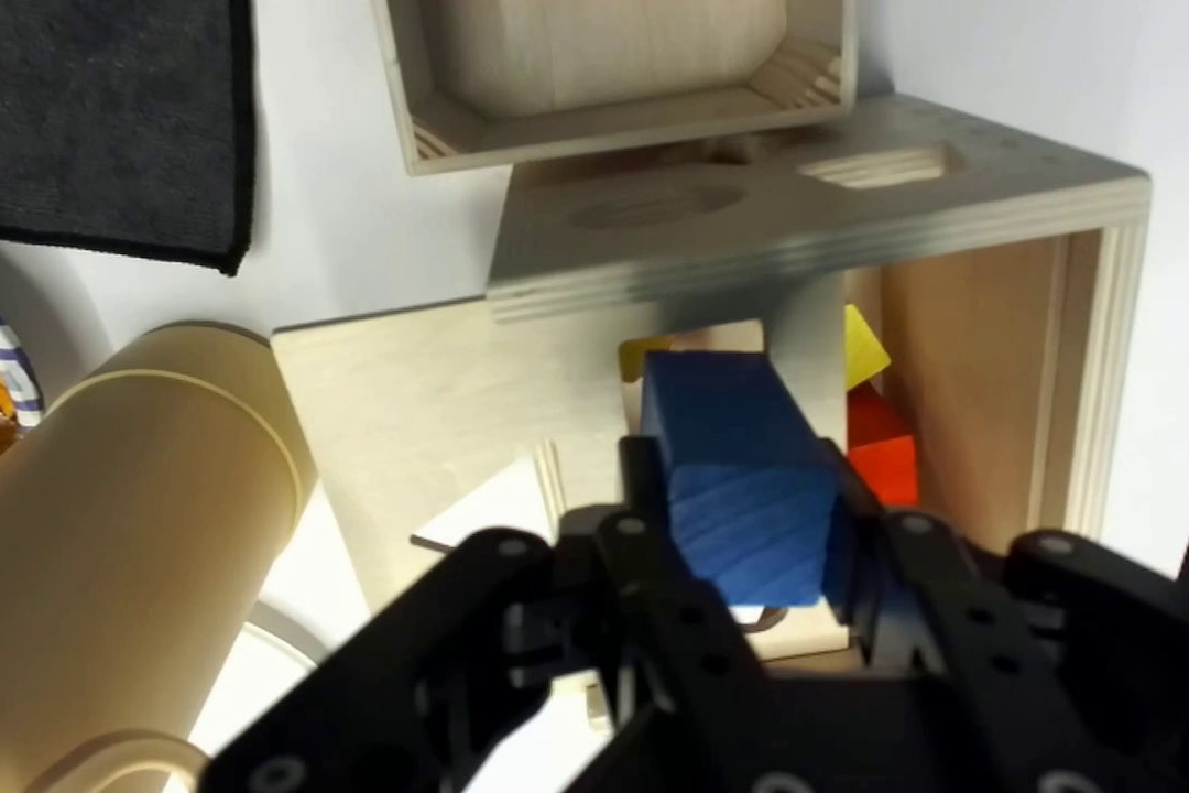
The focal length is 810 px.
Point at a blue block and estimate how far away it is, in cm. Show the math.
Position in the image: (752, 480)
Edge pixels: (665, 479), (836, 479)
Span in the image = 836 - 665 = 171 px
Physical span ≈ 3.0 cm
Depth = focal length · physical span / span in the image = 810 · 3.0 / 171 = 14.2 cm
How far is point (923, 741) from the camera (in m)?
0.086
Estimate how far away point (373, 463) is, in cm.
20.1
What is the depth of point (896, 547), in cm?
12.0
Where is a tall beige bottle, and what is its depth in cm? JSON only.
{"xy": [57, 604], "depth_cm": 19.2}
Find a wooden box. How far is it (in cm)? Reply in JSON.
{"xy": [527, 78], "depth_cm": 28.4}
